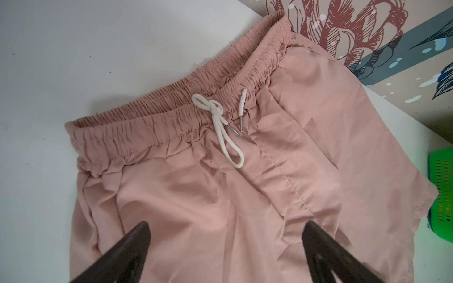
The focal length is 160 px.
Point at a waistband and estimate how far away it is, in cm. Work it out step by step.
Position in the image: (171, 115)
Endpoints: (77, 160), (285, 49)
Size in pixels = sqrt((285 - 77)^2 + (160 - 49)^2) = 236 px
Physical size ≈ 27.6 cm
Distance from the camera = focal length * physical size / size in pixels = 160 * 27.6 / 236 = 18.7 cm
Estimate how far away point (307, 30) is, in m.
0.280
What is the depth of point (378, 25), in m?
0.252
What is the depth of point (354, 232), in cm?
27.9
